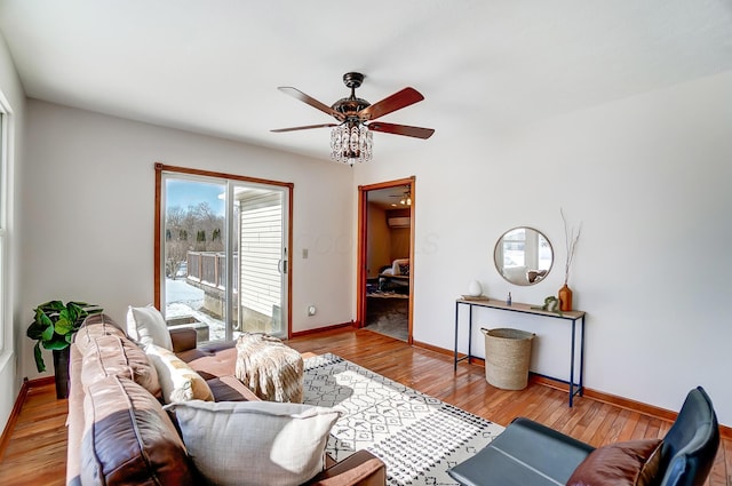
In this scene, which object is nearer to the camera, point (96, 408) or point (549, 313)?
point (96, 408)

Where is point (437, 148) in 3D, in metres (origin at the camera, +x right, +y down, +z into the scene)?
(0.88, -1.16, 4.28)

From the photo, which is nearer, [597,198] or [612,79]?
[612,79]

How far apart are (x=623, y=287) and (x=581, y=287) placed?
315 mm

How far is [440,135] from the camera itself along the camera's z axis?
398cm

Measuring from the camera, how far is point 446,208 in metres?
4.21

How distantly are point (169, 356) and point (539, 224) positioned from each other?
10.7 feet

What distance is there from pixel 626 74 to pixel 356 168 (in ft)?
11.8

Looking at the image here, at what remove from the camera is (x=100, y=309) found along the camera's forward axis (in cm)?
322

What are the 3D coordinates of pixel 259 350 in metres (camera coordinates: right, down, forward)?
(-0.78, 0.78, 2.54)

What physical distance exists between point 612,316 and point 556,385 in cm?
84

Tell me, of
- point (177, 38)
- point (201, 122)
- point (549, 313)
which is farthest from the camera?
point (201, 122)

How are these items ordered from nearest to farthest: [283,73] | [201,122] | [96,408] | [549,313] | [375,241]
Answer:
1. [96,408]
2. [283,73]
3. [549,313]
4. [201,122]
5. [375,241]

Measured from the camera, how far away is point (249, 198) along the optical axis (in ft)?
14.7

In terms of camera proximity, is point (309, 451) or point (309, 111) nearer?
point (309, 451)

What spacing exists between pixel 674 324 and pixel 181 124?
4774 millimetres

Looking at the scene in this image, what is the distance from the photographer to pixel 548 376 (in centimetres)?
336

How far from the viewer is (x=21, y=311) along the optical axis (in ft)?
9.61

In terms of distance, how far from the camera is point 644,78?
2553 mm

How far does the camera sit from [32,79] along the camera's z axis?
2664mm

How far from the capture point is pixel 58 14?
6.29 ft

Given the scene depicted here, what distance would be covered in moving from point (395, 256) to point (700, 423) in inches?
360

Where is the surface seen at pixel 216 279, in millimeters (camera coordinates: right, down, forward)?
(-1802, 442, 4219)
